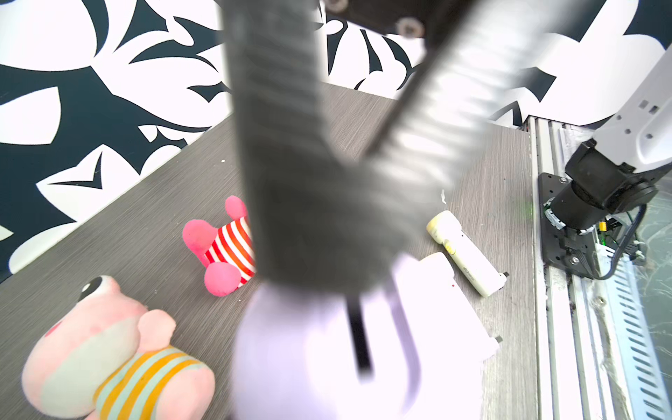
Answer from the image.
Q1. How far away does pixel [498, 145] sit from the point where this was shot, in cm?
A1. 54.5

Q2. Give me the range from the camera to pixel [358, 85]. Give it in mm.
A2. 757

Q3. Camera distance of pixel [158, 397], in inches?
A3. 8.2

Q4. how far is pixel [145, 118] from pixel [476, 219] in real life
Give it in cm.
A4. 66.0

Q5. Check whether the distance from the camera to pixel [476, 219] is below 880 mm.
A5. yes

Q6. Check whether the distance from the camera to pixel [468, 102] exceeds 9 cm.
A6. no

